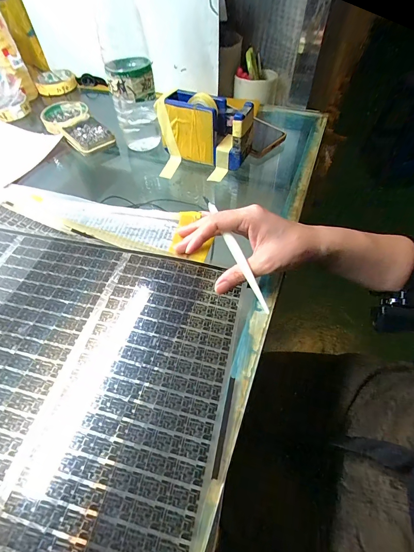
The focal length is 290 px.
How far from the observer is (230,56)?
0.551m

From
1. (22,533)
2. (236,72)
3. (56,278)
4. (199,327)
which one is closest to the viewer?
(22,533)

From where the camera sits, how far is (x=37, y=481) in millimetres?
209

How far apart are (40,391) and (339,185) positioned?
0.578 meters

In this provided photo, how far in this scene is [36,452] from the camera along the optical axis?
0.219 metres

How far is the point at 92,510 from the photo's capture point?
199 mm

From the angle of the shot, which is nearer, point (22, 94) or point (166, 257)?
point (166, 257)

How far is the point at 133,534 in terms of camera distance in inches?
7.58

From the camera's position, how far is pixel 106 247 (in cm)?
34.3

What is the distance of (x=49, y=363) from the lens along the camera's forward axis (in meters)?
0.260

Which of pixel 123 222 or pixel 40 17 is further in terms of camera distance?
pixel 40 17

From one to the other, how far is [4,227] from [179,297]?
0.257 m

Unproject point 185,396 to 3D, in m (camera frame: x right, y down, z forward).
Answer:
(-0.018, 0.102, 0.244)

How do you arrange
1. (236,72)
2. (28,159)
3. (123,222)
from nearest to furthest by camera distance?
(123,222), (28,159), (236,72)

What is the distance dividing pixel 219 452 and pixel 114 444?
0.264 ft

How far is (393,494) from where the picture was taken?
29.7 centimetres

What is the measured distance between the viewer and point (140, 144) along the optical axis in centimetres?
49.5

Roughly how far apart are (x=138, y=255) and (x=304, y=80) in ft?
1.406

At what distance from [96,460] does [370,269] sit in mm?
314

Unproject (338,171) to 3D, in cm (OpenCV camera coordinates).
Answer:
(24.0, -19.0, 52.7)

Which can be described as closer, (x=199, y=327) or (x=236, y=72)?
(x=199, y=327)

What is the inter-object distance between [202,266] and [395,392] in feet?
1.040

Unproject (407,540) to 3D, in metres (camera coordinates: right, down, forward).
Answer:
(0.193, 0.255, 0.279)
